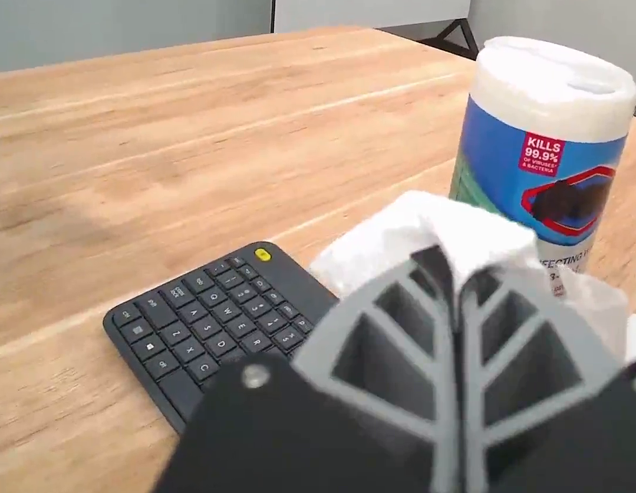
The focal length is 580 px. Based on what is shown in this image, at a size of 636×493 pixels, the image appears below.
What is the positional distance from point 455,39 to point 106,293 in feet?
9.49

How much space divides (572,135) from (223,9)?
216.5cm

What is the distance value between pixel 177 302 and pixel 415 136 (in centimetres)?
39.0

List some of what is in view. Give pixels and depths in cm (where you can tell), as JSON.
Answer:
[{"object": "tall white wipe canister", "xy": [544, 154], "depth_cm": 31.2}, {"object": "slim black keyboard", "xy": [212, 321], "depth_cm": 42.0}, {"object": "white disinfecting wipe", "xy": [424, 236]}]

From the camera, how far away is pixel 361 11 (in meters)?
2.35

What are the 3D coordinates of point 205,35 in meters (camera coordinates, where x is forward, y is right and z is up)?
(2.238, -0.467, 0.805)

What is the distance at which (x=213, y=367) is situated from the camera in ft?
1.28

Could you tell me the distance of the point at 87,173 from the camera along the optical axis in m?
0.59

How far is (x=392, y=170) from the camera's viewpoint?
0.64m

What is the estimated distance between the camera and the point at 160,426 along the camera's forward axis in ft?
1.23

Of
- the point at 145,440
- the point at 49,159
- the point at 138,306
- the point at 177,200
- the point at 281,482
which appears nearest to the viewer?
the point at 281,482

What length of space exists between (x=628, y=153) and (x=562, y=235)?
47.0 centimetres

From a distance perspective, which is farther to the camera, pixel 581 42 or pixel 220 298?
pixel 581 42

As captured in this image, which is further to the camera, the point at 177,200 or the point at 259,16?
the point at 259,16

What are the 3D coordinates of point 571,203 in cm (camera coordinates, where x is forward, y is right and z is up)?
(32.9, 15.0, 2.1)

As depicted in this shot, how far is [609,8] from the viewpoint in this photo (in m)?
2.29

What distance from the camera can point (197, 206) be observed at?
1.846ft

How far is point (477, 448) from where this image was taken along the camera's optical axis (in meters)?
0.07
